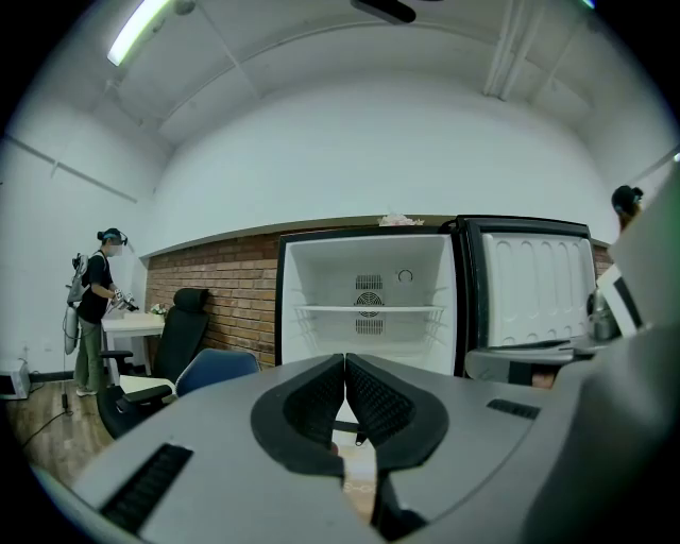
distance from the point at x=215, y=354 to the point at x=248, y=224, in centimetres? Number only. 69.3
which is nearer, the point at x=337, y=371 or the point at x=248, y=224 point at x=337, y=371
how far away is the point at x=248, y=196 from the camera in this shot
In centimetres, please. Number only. 84.2
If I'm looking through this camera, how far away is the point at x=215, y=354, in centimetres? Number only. 59.1
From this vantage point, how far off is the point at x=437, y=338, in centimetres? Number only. 35.2
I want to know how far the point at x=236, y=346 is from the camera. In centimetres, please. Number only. 86.7
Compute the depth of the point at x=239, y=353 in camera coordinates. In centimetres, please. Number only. 63.5
